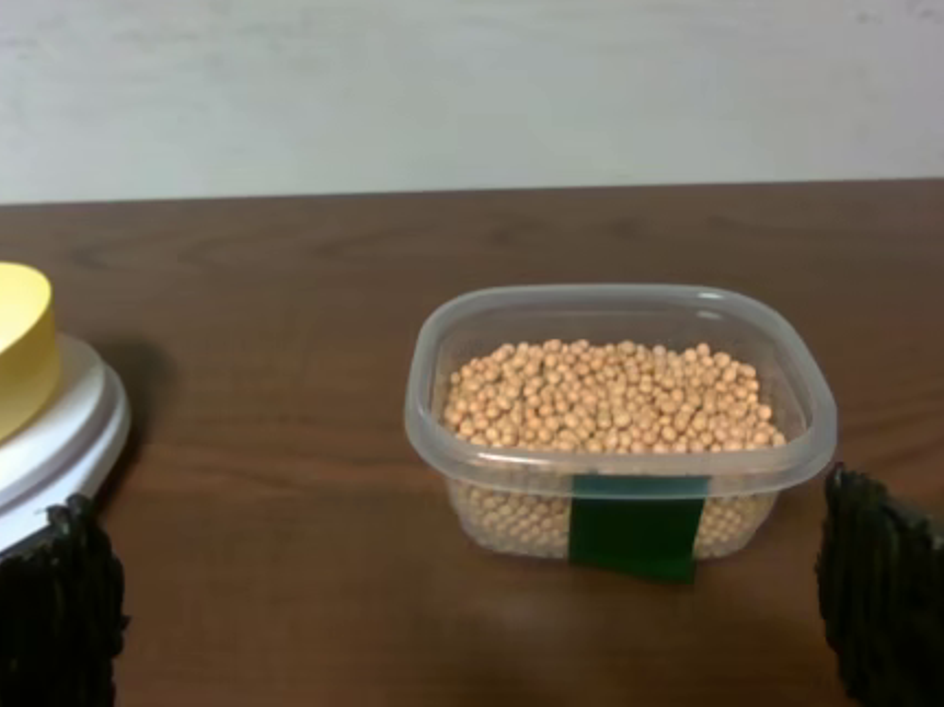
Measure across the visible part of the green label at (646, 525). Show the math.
True size ≈ 4.5 cm
Edge pixels: (572, 519), (697, 530)
Apparent size = sqrt((697 - 572)^2 + (530 - 519)^2) = 125 px
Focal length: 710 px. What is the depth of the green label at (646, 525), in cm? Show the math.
Depth = focal length * true size / apparent size = 710 * 4.5 / 125 = 25.6 cm
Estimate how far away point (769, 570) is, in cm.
28.2
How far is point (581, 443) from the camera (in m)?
0.272
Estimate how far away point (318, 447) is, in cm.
35.7
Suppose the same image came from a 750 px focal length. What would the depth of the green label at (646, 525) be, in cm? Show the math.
Depth = focal length * true size / apparent size = 750 * 4.5 / 125 = 27.0 cm
